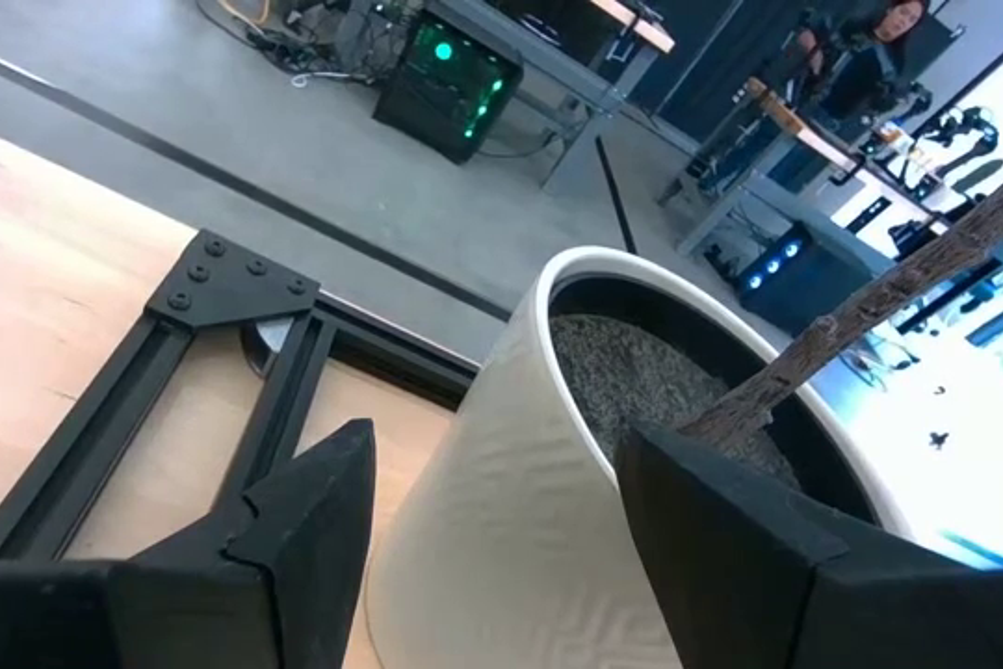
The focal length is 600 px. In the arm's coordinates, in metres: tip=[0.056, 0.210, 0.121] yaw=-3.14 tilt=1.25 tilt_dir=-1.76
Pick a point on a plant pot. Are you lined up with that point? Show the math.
Plant pot: pixel (532, 493)
Where the gripper would land if lowered straight down: below the image
Offset right in the image: about 0.023 m
Offset up in the image: about 0.009 m
Image right, in the arm's axes = (cos(yaw), sin(yaw)) = (cos(-3.14), sin(-3.14)) = (-1.000, -0.002)
Image up, in the arm's axes = (-sin(yaw), cos(yaw)) = (0.002, -1.000)
Move = offset right * image right + offset up * image up = 0.023 * (-1.000, -0.002) + 0.009 * (0.002, -1.000) = (-0.023, -0.009) m
Goal = tip + move = (0.056, 0.210) + (-0.023, -0.009) = (0.033, 0.201) m
Distance to move = sqrt((-0.023)^2 + (-0.009)^2) = 0.025 m
Lined up (within 0.02 m)? 0.025 >= 0.02, so no
